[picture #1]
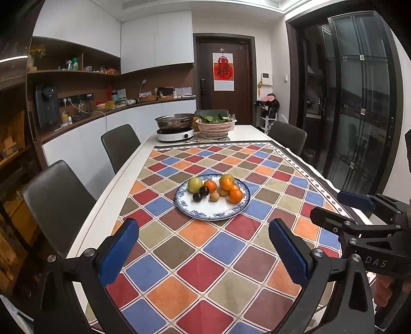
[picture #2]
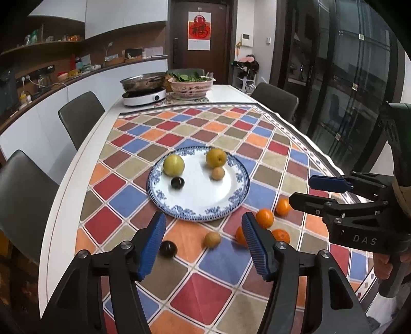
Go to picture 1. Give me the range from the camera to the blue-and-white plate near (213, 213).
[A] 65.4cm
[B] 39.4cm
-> B
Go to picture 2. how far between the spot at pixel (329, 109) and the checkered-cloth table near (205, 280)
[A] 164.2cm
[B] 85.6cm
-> A
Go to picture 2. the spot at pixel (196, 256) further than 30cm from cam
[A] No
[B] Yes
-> A
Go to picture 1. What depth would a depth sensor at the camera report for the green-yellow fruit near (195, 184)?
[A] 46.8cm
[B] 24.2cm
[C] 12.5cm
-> A
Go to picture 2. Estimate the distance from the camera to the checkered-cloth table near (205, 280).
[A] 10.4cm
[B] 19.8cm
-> B
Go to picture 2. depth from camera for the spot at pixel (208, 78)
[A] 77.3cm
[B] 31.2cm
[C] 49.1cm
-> A
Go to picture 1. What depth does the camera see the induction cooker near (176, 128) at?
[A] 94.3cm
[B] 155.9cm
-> A
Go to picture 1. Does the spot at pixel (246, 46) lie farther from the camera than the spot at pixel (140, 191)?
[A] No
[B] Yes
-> B
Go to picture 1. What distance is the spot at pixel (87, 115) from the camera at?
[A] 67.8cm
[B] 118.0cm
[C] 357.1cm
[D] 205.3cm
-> B
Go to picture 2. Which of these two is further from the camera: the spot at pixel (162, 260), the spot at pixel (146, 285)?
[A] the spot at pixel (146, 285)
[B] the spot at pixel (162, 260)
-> B
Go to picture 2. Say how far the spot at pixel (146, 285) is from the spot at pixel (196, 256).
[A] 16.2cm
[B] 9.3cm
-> B
